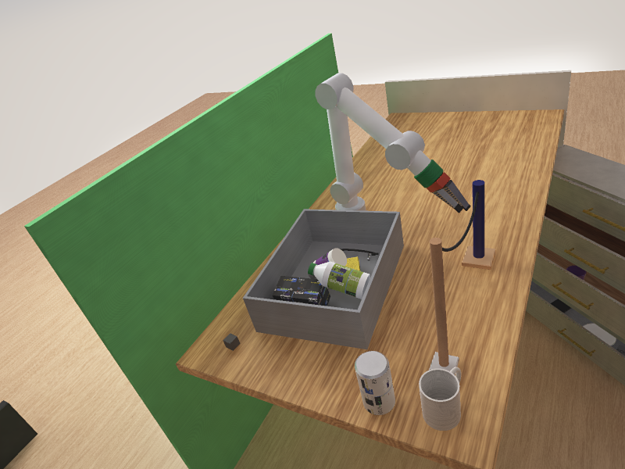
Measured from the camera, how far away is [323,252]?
1.390 meters

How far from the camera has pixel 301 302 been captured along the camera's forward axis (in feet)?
3.746

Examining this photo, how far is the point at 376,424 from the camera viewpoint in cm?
88.9

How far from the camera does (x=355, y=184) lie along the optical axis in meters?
1.473

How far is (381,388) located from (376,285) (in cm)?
29.3

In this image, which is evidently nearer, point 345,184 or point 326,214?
point 326,214

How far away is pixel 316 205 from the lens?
163.9cm

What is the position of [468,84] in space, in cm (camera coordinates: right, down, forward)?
(68.3, -65.5, 197.8)

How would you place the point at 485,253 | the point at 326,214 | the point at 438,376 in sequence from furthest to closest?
the point at 326,214 → the point at 485,253 → the point at 438,376

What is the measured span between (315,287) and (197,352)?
34.5 cm

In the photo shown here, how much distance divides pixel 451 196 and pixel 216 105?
835 millimetres

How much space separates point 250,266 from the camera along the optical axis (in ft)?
5.879

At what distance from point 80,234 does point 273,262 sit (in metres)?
0.494

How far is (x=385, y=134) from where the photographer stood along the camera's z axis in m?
1.230

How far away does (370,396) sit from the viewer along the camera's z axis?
34.24 inches

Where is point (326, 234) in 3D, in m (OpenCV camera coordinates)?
(0.045, 0.001, 1.413)

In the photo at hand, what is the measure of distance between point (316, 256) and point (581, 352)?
134.0cm

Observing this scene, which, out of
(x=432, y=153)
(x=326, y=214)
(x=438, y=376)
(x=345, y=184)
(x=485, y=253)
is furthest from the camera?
(x=432, y=153)

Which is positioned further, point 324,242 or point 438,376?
point 324,242

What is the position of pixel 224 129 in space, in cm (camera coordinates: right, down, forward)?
(-30.6, -36.6, 157.4)

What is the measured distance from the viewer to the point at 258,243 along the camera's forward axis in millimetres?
1825

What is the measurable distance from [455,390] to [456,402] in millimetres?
42
